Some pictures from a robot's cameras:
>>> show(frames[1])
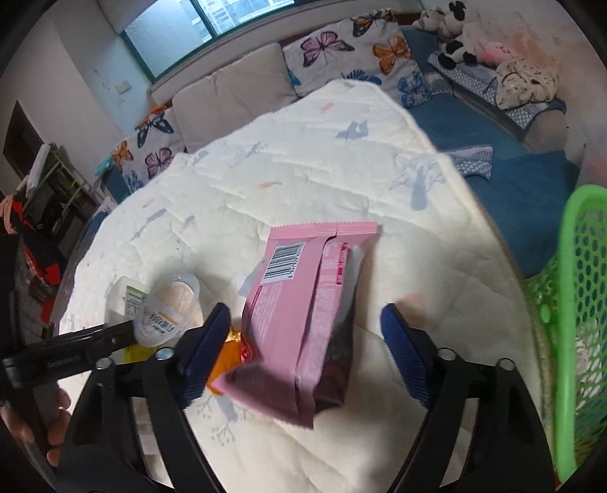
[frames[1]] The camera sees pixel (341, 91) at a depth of 12.9 in.
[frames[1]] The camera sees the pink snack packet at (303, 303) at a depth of 4.1 in.
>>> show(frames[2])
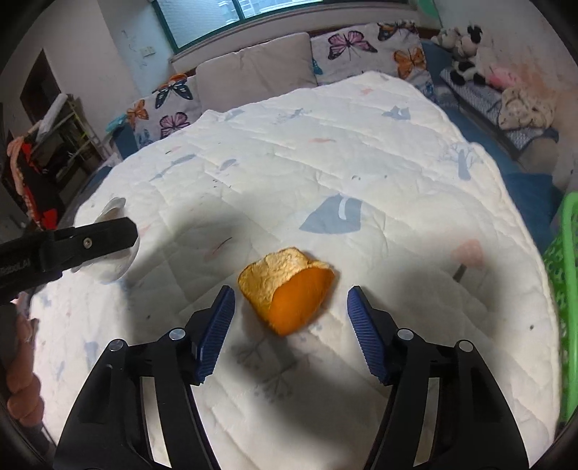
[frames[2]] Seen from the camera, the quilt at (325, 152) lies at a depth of 8.3 in.
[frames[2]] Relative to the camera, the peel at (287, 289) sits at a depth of 4.3 in.
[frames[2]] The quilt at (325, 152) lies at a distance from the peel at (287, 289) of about 6.1 in.
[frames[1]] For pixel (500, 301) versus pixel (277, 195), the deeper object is pixel (277, 195).
